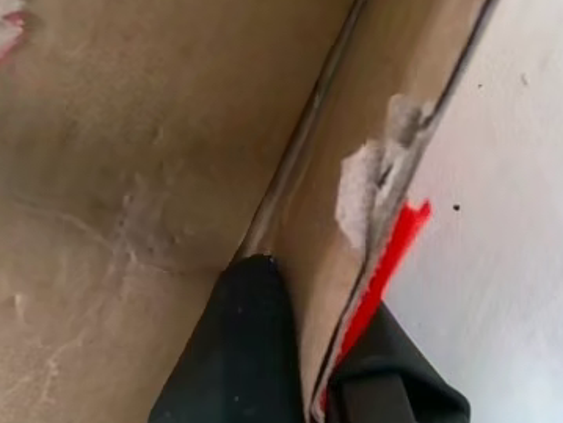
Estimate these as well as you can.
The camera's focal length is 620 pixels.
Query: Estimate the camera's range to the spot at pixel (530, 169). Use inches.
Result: Its depth is about 4.4in.
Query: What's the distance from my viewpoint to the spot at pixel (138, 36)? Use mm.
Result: Looks like 64mm.
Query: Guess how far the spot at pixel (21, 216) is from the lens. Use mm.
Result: About 69mm.
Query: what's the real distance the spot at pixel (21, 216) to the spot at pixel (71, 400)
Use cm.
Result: Looks like 3.7cm.
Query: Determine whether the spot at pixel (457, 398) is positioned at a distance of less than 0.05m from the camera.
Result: no
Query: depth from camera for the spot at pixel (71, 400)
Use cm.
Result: Looks like 9.3cm.
